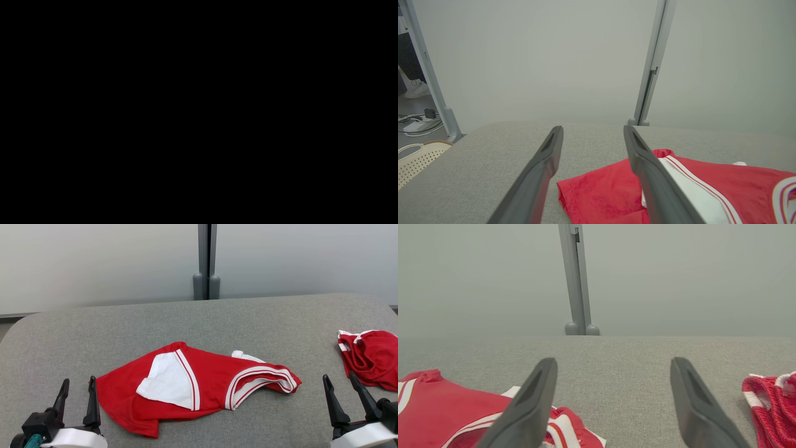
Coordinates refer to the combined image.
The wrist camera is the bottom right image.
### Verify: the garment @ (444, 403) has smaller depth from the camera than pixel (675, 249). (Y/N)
Y.

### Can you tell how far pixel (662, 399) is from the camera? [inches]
Roughly 12.7 in.

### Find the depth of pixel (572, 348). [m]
Roughly 0.457 m.

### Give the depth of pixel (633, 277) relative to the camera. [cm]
Roughly 72.4 cm.

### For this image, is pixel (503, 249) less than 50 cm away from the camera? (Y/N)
N.

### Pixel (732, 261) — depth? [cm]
66.0 cm, roughly.

